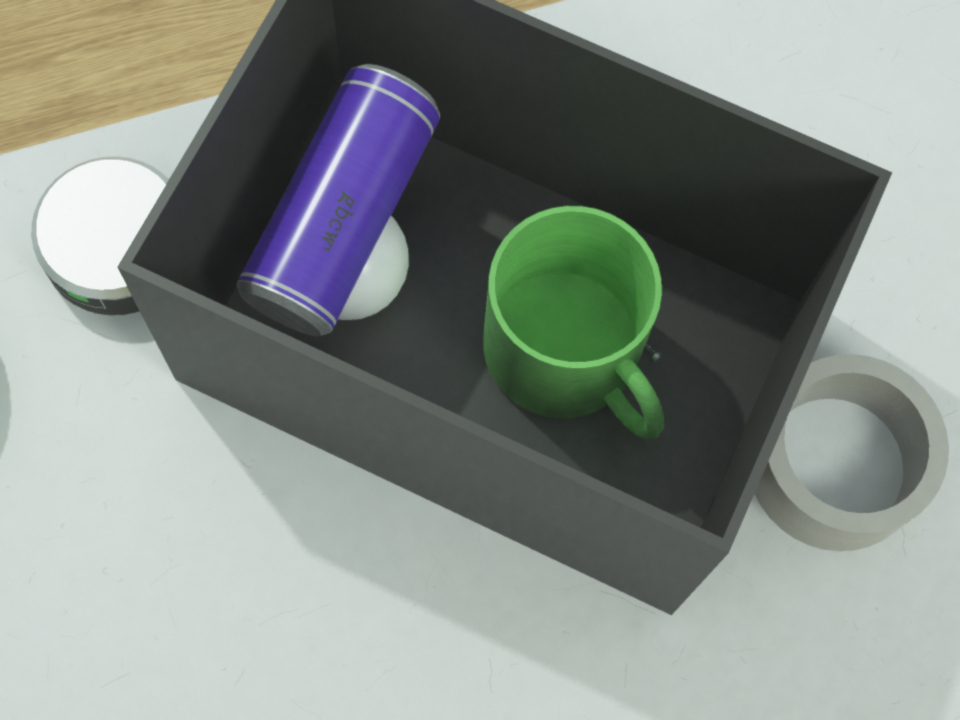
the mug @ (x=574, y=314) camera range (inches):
34.5
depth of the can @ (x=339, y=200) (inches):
30.4
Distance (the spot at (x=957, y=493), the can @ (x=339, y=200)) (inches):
14.8
